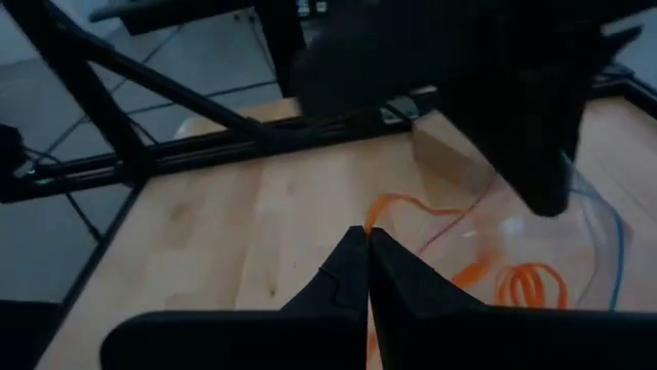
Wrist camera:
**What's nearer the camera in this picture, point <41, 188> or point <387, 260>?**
Point <387, 260>

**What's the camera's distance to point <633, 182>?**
Around 13.7 inches

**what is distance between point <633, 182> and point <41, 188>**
Around 33.3 inches

